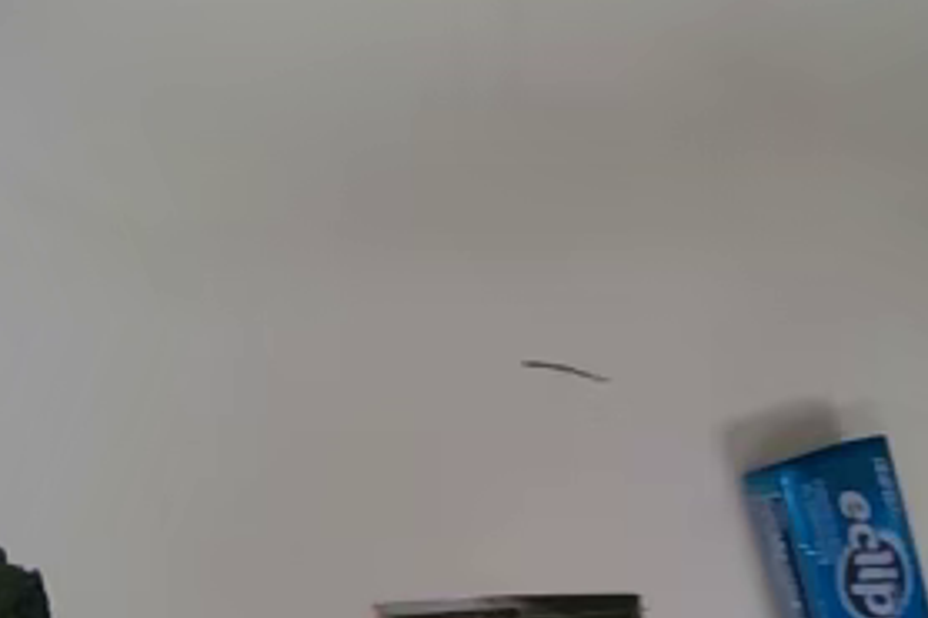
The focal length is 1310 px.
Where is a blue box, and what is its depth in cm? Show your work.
Location: (832, 526)
Edge pixels: (784, 614), (923, 576)
Apparent size = √((923 - 784)² + (614 - 576)²) = 144 px
True size ≈ 4.0 cm
Distance = focal length × true size / apparent size = 1310 × 4.0 / 144 = 36.4 cm
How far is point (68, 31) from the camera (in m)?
0.281
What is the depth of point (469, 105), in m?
0.328
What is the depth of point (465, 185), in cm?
32.5
